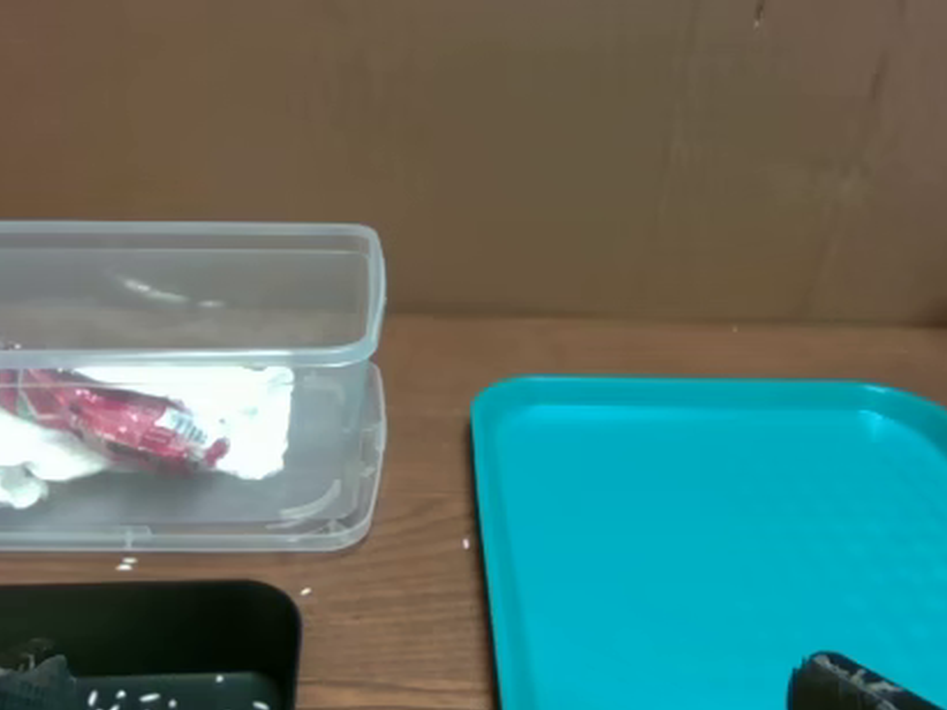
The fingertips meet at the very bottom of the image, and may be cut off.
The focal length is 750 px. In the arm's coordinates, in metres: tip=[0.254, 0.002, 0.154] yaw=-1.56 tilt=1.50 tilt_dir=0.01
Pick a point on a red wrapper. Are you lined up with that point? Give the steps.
Red wrapper: pixel (111, 420)
Spot straight below the gripper: below the picture
Gap right in the picture ≈ -0.143 m
Gap up in the picture ≈ 0.224 m
Picture right, in the arm's axes = (cos(yaw), sin(yaw)) = (cos(-1.56), sin(-1.56)) = (0.011, -1.000)
Picture up, in the arm's axes = (-sin(yaw), cos(yaw)) = (1.000, 0.011)
Move = gap right × picture right + gap up × picture up = -0.143 × (0.011, -1.000) + 0.224 × (1.000, 0.011) = (0.222, 0.145) m
Goal = tip + move = (0.254, 0.002) + (0.222, 0.145) = (0.476, 0.147) m
Distance to move = √(0.222² + 0.145²) = 0.265 m
Lined up (within 0.02 m)? 0.265 ≥ 0.02, so no
